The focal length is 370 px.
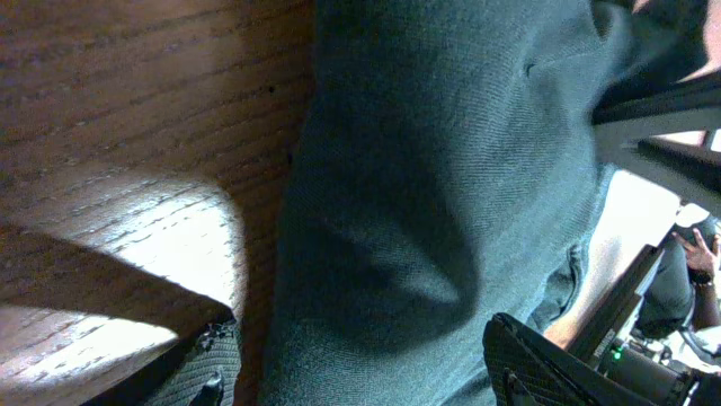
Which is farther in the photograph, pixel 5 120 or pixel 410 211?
pixel 410 211

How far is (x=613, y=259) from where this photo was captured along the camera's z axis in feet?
1.289

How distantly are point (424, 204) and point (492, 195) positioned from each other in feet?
0.068

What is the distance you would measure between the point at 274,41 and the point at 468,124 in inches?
1.76

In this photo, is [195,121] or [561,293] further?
[561,293]

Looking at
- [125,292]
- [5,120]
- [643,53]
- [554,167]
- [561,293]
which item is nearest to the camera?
[5,120]

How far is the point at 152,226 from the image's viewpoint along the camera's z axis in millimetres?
74

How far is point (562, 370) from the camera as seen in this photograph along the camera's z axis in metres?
0.063

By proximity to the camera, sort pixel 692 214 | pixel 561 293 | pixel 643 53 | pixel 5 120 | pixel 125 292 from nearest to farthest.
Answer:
pixel 5 120 → pixel 125 292 → pixel 643 53 → pixel 561 293 → pixel 692 214

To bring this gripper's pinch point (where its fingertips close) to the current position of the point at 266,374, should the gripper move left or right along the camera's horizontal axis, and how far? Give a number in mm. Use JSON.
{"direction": "left", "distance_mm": 23}

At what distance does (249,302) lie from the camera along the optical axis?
0.097m

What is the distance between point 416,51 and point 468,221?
40 millimetres

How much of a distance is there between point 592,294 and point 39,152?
1.467 feet

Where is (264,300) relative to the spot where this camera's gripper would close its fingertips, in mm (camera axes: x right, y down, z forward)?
(-26, -7, 5)

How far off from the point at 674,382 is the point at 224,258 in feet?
1.548

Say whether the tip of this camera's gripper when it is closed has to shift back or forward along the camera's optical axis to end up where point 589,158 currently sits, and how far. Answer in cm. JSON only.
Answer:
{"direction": "forward", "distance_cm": 4.1}

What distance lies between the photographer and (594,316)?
43.0cm

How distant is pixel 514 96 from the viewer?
8.6cm

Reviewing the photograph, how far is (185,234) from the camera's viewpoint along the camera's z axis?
0.260 feet

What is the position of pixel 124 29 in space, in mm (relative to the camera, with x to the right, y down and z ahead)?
(-40, -29, 61)

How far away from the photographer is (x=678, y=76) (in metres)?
0.140

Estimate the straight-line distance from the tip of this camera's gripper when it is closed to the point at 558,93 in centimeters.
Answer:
8.8

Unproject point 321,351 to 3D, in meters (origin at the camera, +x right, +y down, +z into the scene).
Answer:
(-0.010, 0.034, 0.085)

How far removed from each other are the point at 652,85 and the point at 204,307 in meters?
0.170

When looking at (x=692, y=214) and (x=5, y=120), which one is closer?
(x=5, y=120)

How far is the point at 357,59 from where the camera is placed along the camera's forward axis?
0.219 ft

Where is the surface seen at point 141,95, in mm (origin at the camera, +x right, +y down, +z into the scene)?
(-40, -19, 65)
